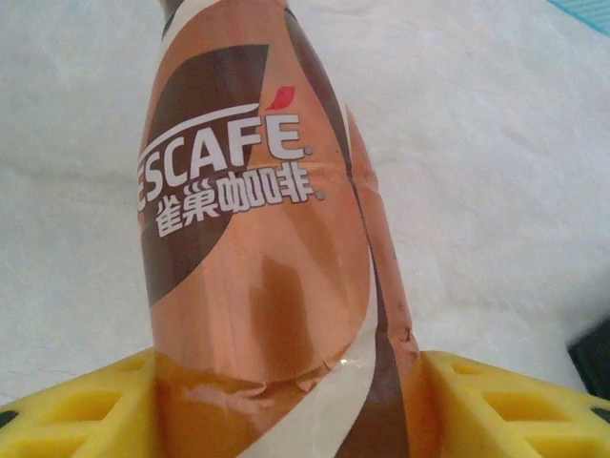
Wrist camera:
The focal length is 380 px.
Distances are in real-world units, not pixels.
Input: I'd like to know the distance between pixel 376,203 and pixel 274,443. Roughly is fine.
Output: 2 inches
Input: What's the camera depth reading for pixel 203,239? Roughly is fine.
Output: 3 inches
Input: which is deeper pixel 415,92 or the brown bottle near 258,287
Output: pixel 415,92
Input: Work out how far pixel 118,354 is from the camera's viewpoint. Roughly is fine.
Output: 8 inches
Input: Range to pixel 274,443? Roughly is fine.
Output: 2 inches
Input: how far away is pixel 474,36 from the camera in this shot
Roughly is fine.
Output: 13 inches
Input: Give me the range from the camera to pixel 376,203. Roughly is fine.
Output: 3 inches
